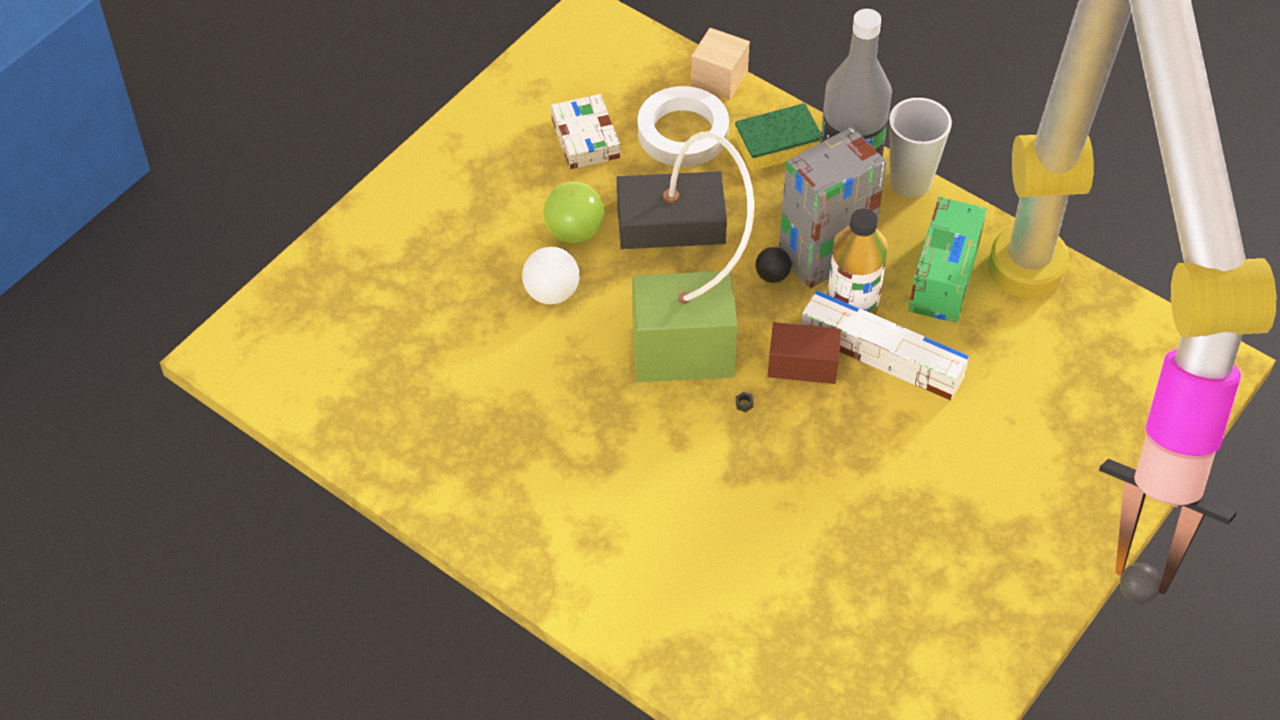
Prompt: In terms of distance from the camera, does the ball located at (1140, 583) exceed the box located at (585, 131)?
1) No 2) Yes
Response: 1

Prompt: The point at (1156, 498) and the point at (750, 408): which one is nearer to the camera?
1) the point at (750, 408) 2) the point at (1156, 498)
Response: 2

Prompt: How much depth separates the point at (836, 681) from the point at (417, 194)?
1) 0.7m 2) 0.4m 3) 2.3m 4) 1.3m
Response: 2

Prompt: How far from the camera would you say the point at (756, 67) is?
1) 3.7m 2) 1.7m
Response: 1

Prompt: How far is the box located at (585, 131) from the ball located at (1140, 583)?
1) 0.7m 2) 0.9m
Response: 2

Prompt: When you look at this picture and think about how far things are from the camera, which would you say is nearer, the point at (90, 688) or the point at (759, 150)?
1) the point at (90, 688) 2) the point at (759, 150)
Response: 2

